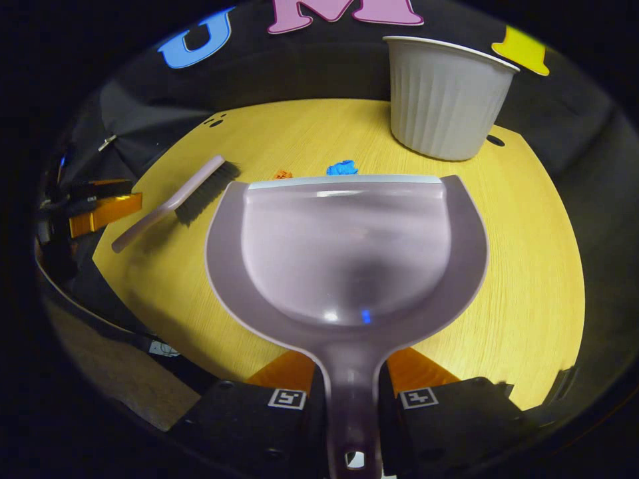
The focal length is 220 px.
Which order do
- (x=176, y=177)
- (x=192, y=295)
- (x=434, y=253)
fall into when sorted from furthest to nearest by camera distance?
(x=176, y=177) → (x=192, y=295) → (x=434, y=253)

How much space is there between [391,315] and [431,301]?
3.3 cm

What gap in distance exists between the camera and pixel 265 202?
199 millimetres

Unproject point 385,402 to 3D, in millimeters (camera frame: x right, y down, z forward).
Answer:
(25, 81, 63)

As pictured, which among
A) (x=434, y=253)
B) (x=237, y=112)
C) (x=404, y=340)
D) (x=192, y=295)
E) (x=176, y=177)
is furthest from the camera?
(x=237, y=112)

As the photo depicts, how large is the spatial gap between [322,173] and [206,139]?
50.6cm

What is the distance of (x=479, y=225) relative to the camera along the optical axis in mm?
123

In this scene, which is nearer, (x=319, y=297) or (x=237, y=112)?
(x=319, y=297)

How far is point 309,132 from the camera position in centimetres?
42.8

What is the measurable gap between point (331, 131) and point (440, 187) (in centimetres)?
34.1

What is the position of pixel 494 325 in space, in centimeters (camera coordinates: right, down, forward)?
(19.5, 11.3, 16.2)

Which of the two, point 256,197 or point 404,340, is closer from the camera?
point 404,340

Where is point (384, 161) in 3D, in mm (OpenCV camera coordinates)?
(108, -154, 333)

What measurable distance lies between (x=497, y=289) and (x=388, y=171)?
0.26m

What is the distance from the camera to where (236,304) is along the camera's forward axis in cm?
13.4

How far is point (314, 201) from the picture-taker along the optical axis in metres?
0.19

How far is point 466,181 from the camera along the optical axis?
0.910 feet

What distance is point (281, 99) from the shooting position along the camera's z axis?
0.60m

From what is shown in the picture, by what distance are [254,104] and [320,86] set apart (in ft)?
0.98

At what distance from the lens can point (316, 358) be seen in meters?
0.10

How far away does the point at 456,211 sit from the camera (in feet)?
0.50

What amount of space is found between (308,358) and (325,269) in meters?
0.09

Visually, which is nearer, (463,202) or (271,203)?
(463,202)
